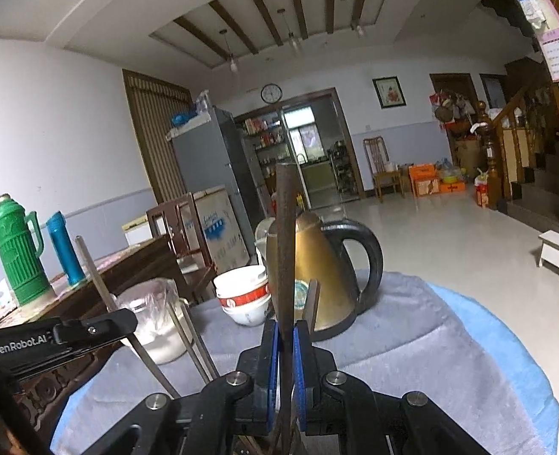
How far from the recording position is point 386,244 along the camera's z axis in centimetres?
225.9

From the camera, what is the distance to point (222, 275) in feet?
1.812

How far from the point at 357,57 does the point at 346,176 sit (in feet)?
7.417

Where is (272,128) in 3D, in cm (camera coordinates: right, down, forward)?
(-11.9, -178.2, 447.3)

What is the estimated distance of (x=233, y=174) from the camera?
2.802 meters

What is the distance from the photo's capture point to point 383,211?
10.947 ft

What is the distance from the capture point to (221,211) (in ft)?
7.832

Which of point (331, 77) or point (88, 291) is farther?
point (331, 77)

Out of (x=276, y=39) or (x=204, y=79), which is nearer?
(x=276, y=39)

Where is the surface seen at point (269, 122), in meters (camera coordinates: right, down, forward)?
(-0.187, -1.903, 4.451)

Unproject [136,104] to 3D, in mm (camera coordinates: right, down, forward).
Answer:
(-1525, -1375, 2299)

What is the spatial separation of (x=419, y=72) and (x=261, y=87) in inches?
111.14

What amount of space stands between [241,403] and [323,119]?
482.9 cm

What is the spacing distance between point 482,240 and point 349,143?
2995 millimetres

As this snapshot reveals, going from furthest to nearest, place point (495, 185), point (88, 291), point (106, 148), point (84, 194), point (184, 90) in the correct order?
1. point (184, 90)
2. point (495, 185)
3. point (106, 148)
4. point (84, 194)
5. point (88, 291)

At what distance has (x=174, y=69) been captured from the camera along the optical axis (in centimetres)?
285.9

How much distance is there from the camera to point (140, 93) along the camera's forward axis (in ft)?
7.791

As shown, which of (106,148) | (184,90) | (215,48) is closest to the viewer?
(106,148)

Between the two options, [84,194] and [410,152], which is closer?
[84,194]

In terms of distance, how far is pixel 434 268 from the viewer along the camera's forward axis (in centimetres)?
159.9

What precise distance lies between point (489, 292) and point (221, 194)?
2326mm

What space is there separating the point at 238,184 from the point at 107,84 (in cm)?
184.0

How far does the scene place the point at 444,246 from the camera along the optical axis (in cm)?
186.1
